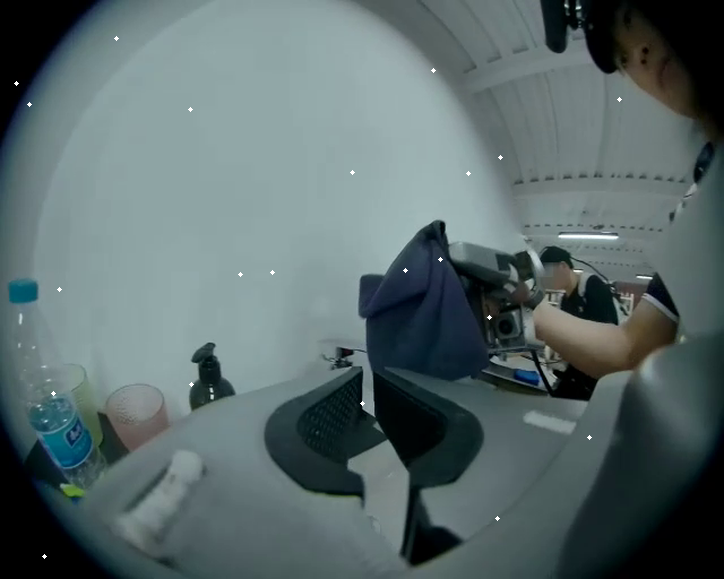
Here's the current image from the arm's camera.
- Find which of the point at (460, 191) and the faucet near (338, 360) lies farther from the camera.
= point at (460, 191)
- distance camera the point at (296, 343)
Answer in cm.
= 27.6
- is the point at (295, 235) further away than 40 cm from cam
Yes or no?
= No
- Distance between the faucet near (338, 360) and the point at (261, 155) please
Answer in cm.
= 33.9
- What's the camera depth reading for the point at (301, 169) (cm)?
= 25.0
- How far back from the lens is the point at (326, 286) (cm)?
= 30.4
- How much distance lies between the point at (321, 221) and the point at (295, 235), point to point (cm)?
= 5.5
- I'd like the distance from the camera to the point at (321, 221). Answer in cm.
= 28.6
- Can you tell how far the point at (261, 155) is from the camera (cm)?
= 20.6
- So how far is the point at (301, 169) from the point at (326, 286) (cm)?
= 21.3
